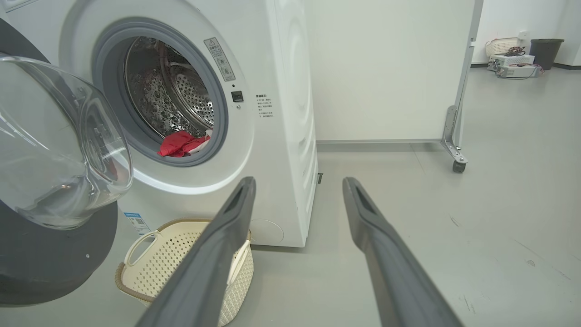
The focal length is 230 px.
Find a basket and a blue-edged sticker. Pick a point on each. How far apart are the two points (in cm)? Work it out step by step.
Basket: pixel (497, 47), depth ~ 197.9 cm
Blue-edged sticker: pixel (134, 217), depth ~ 63.0 cm
Gap in the image plane ~ 264.4 cm
Depth gap = 197.9 - 63.0 = 134.9 cm
Total distance = sqrt(gap in the image plane**2 + depth gap**2) = sqrt(264.4**2 + 134.9**2) = 296.8 cm
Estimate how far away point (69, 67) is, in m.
0.430
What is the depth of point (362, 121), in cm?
93.3
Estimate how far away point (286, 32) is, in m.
0.392
